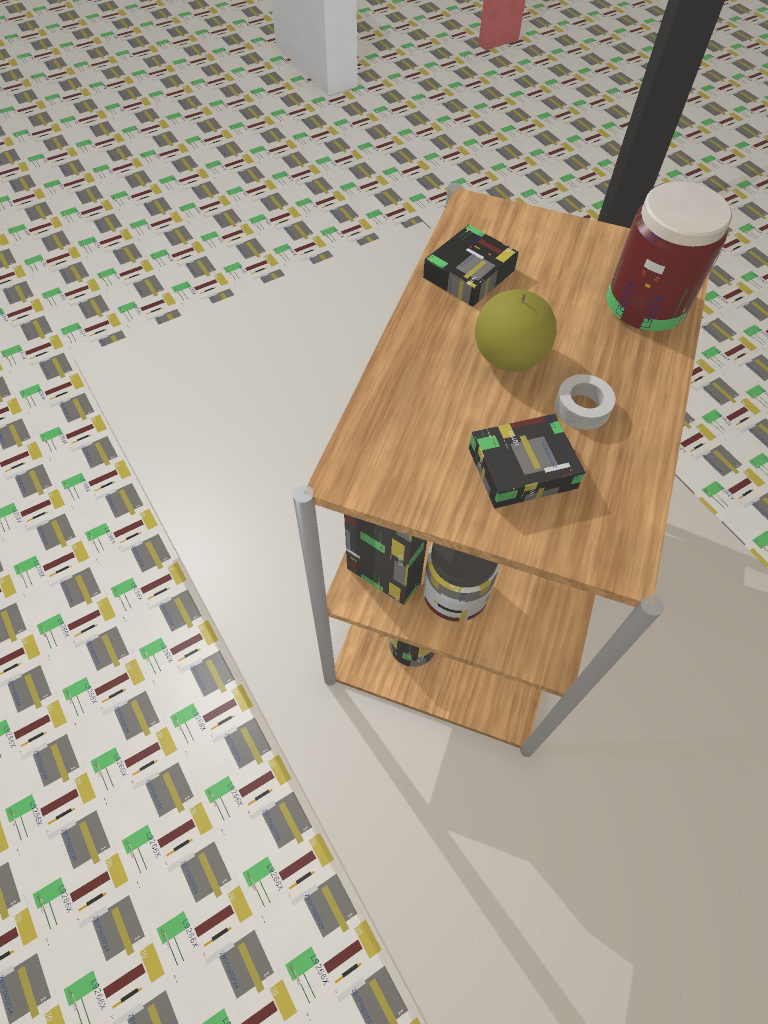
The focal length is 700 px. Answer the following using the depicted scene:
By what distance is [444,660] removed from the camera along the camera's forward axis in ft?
3.601

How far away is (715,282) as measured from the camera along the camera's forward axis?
8.512 ft

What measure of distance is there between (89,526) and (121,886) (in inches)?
37.34

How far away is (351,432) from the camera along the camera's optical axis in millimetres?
667

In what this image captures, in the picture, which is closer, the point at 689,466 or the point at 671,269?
the point at 671,269

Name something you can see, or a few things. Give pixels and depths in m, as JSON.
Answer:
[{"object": "box", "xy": [470, 265], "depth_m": 0.753}]

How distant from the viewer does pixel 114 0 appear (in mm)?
3600

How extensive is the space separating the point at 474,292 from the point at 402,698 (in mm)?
612

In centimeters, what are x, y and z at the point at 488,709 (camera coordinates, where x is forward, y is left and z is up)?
(106.0, -15.8, -29.8)

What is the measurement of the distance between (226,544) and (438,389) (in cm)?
63.3

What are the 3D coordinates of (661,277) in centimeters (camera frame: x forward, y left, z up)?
(68.1, -26.9, 22.7)

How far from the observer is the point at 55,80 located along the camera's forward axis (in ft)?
10.514

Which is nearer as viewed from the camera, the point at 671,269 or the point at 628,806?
the point at 671,269

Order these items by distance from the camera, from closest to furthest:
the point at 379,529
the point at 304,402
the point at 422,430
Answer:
the point at 422,430 → the point at 379,529 → the point at 304,402

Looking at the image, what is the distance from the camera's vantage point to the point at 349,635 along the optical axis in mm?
1116

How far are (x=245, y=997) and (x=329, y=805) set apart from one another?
0.765m

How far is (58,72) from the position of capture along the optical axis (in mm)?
3240

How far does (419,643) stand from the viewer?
83.6 centimetres
